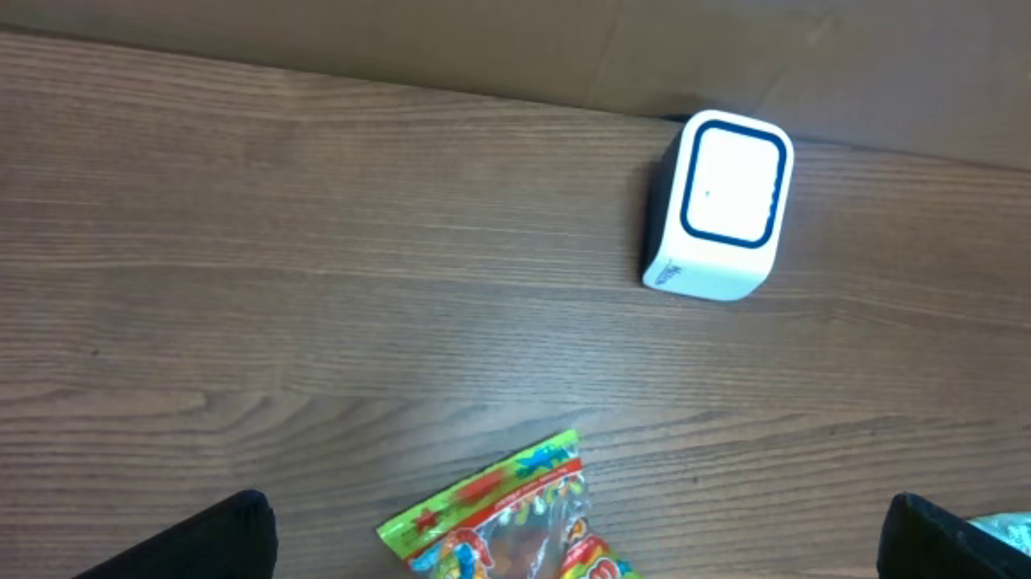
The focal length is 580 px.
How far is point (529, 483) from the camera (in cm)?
38.1
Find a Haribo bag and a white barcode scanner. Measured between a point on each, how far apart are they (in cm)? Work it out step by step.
Haribo bag: at (526, 578), depth ~ 35.9 cm
White barcode scanner: at (719, 189), depth ~ 41.6 cm
Gap across the image ~ 28.9 cm
Depth gap = 41.6 - 35.9 = 5.7 cm
Total distance = sqrt(gap across the image**2 + depth gap**2) = sqrt(28.9**2 + 5.7**2) = 29.5 cm
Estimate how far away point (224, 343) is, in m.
0.391
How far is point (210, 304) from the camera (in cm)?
39.5
